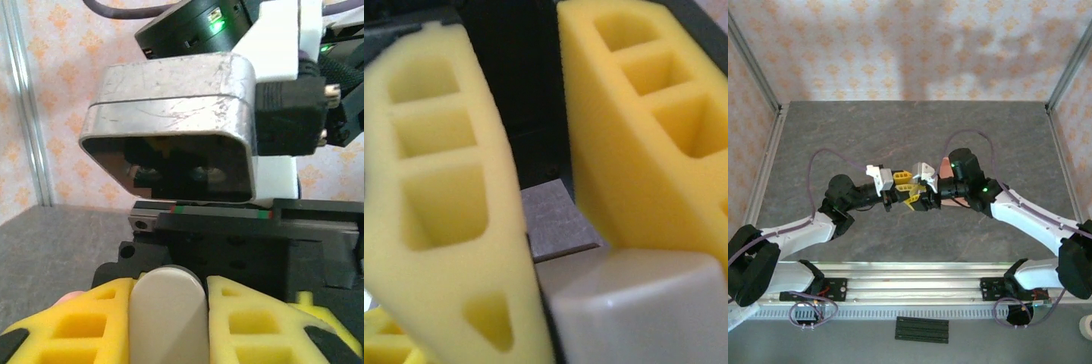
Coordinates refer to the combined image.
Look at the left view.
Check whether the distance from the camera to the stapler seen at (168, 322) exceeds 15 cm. No.
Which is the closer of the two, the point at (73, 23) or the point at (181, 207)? The point at (181, 207).
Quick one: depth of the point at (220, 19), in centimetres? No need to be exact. About 14 cm.
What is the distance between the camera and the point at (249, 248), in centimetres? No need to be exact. About 11 cm.
